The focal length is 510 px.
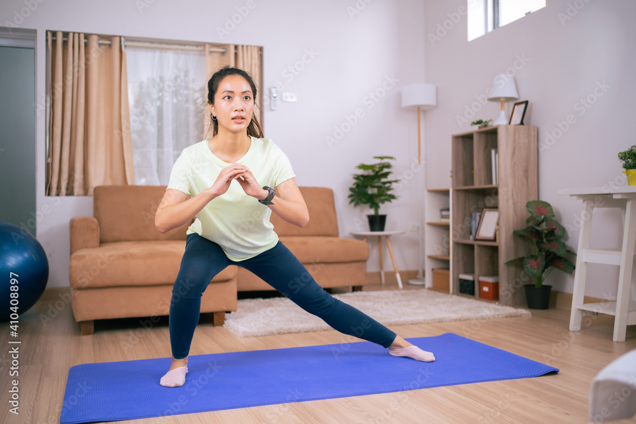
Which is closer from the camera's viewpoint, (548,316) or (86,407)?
(86,407)

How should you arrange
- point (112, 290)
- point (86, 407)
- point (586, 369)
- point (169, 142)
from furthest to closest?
point (169, 142)
point (112, 290)
point (586, 369)
point (86, 407)

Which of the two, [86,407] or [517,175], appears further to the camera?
[517,175]

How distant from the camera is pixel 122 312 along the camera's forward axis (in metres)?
2.76

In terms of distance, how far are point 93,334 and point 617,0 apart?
11.7 feet

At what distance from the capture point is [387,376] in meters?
1.89

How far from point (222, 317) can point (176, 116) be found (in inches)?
85.1

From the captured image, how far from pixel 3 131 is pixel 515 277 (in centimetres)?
467

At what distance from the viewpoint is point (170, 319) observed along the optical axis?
1.79 metres

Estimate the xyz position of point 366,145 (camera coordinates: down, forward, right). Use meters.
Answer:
(-0.63, 4.87, 0.45)

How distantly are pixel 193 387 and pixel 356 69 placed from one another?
3.74 meters

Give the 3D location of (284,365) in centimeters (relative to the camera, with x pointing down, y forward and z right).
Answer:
(61, 205, -13)

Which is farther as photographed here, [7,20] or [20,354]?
[7,20]

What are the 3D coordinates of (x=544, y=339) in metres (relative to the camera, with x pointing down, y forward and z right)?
(0.63, 2.53, 1.11)

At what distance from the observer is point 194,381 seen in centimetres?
185

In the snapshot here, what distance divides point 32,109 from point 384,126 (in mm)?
3359

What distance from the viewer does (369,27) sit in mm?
4926

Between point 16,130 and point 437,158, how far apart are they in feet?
13.1

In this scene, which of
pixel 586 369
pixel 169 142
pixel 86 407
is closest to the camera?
pixel 86 407

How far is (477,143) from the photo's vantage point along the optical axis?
3852 millimetres

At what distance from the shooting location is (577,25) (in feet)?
10.9

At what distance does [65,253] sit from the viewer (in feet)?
13.1

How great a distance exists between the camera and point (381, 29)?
16.3 feet
